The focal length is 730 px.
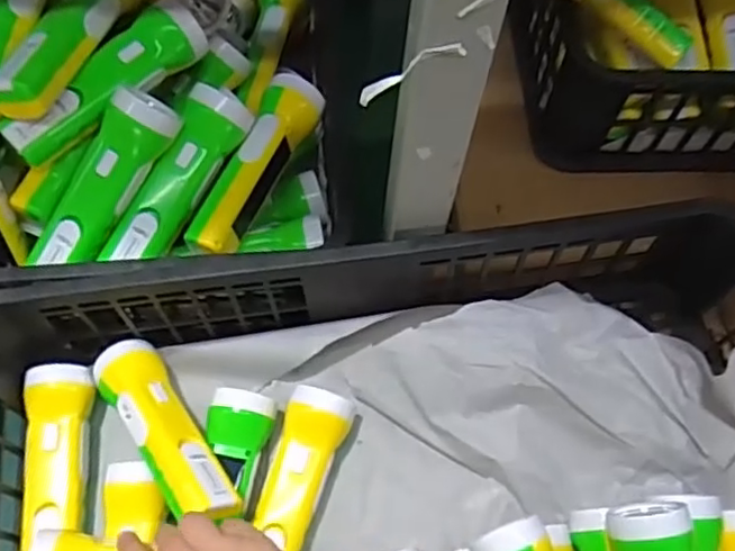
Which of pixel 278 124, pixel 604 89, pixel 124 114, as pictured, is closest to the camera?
pixel 124 114

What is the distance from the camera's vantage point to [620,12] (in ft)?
2.087

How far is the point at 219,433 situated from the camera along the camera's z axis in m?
0.573

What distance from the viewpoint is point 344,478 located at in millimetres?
591

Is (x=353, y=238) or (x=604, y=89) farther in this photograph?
(x=604, y=89)

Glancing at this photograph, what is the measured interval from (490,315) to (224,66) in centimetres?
31.7

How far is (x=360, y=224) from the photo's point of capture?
0.573 metres

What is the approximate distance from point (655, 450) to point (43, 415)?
0.492m

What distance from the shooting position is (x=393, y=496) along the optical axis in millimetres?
586

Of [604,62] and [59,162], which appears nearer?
[59,162]

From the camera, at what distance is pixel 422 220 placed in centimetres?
53.3

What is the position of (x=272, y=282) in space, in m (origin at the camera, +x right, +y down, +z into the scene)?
(-0.072, 0.006, 0.549)

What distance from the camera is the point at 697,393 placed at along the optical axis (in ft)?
1.984

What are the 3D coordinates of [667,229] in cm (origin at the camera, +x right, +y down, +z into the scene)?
(24.0, -3.6, 58.1)

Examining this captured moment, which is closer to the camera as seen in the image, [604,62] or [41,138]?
[41,138]

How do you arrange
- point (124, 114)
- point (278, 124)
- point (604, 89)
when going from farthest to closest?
point (604, 89) > point (278, 124) > point (124, 114)

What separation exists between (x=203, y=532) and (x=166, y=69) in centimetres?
35.8

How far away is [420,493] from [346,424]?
83 mm

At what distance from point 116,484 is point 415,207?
31.0 centimetres

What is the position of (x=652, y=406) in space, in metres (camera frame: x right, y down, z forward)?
(0.229, 0.105, 0.585)

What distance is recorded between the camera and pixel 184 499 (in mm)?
496

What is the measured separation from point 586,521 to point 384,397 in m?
0.180

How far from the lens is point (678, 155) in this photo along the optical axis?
75.2cm
